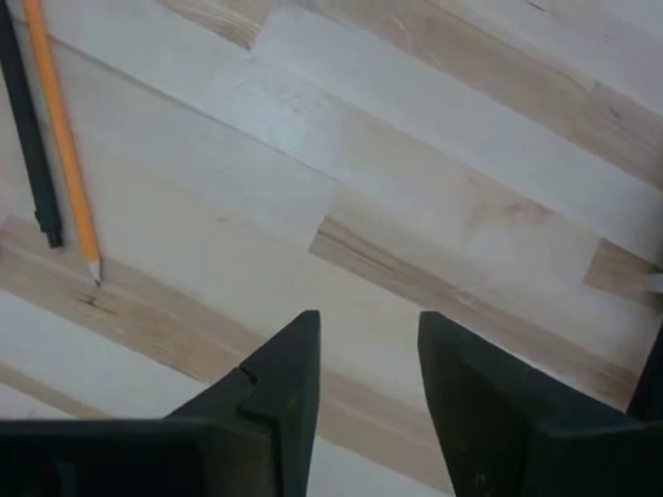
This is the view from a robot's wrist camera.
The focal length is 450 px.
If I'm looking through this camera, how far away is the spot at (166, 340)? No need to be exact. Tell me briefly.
The spot at (166, 340) sits about 10 inches away.

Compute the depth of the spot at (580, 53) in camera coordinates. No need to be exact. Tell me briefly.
Somewhere near 11 inches.

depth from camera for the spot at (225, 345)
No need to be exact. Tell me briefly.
Maybe 10 inches.

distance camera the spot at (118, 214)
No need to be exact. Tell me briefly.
That's 10 inches.

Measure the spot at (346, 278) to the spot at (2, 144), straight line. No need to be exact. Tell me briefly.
Around 8 inches, point to point.

